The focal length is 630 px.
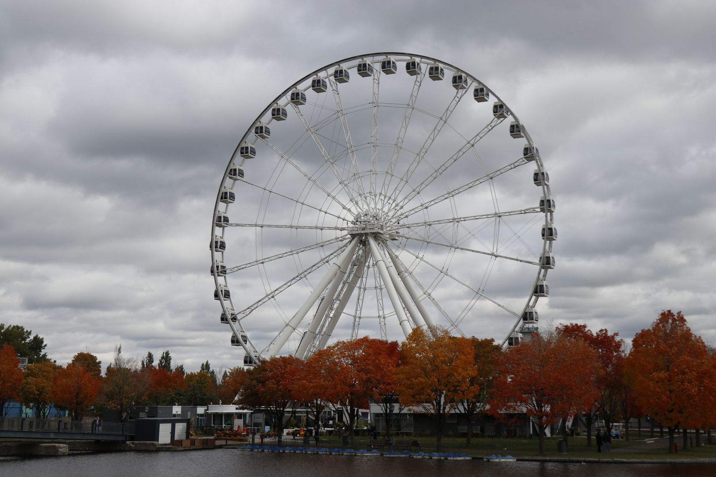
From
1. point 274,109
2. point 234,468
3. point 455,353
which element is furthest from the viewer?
point 274,109

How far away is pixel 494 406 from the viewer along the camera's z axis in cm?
4369

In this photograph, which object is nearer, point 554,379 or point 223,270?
point 554,379

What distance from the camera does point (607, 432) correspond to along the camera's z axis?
48.3m

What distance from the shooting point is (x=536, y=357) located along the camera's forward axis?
42.1 metres

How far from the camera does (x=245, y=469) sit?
117 feet

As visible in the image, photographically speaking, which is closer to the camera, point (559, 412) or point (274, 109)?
point (559, 412)

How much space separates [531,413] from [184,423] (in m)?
31.8

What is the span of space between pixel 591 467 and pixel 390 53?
33.5 m

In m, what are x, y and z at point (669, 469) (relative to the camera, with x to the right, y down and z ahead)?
(16.68, 12.35, 33.59)

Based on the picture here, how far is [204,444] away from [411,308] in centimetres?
2307

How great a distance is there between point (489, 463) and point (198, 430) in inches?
1708

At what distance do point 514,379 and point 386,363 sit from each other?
37.8 ft

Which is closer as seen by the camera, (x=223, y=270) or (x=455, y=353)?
(x=455, y=353)

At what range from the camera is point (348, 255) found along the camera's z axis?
51.7 m

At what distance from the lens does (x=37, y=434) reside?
1831 inches

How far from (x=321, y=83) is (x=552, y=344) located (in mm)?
27658

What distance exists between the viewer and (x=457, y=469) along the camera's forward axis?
110 feet

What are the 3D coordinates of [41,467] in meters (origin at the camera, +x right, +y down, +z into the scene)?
(-19.26, 13.96, 38.25)

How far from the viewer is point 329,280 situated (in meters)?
51.3

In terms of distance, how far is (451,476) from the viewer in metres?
30.2

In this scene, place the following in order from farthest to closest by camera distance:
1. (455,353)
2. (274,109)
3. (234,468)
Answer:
(274,109) > (455,353) > (234,468)

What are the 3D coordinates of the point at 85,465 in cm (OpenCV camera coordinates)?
(-1699, 1416, 3909)
